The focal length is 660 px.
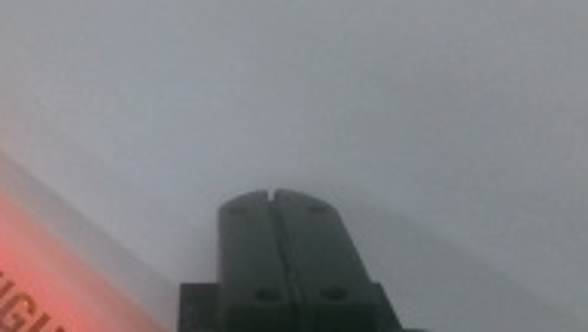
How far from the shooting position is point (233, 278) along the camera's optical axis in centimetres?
7.8

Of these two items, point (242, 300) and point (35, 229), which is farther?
point (35, 229)

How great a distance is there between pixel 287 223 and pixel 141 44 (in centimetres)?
6.2

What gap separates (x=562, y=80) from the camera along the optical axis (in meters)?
0.13

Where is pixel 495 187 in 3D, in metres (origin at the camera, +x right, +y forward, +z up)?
(0.035, 0.121, -0.004)

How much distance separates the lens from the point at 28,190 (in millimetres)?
118

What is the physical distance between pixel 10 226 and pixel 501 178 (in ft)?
0.28

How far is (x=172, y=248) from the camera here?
11.4 centimetres

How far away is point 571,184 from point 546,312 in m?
0.02

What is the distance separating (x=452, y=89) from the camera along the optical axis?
5.11 inches

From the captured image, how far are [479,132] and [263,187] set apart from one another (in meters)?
0.04

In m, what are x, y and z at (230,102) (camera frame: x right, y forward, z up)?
(-0.013, 0.128, 0.012)

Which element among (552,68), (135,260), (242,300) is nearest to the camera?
(242,300)

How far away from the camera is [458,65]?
0.435 feet

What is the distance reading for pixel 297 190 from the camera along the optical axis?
0.12 m

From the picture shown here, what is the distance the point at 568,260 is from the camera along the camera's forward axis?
11.5 centimetres

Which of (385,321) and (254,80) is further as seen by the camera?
(254,80)

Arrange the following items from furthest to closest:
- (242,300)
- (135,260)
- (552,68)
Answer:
(552,68) > (135,260) > (242,300)

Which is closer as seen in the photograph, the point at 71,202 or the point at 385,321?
the point at 385,321

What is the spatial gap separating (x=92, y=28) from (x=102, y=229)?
1.78 inches

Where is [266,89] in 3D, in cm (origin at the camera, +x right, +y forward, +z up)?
(-0.6, 12.9, 1.5)

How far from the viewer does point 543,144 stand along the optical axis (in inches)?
4.91
